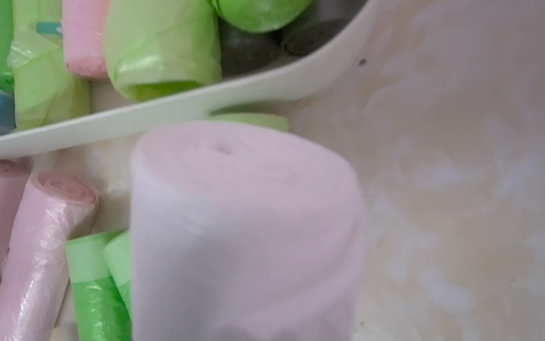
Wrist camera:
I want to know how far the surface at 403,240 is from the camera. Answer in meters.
about 0.192 meters
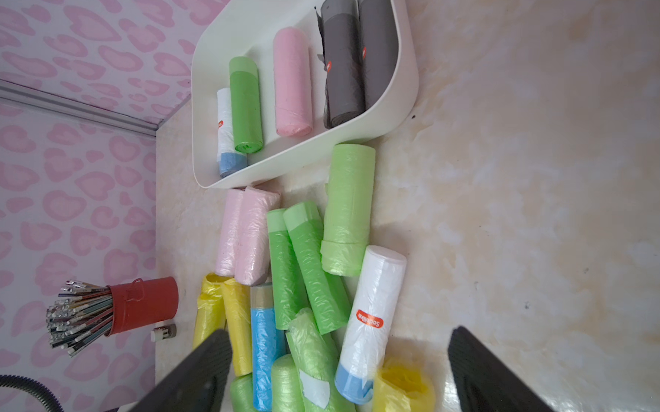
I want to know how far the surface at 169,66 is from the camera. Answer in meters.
about 0.559 meters
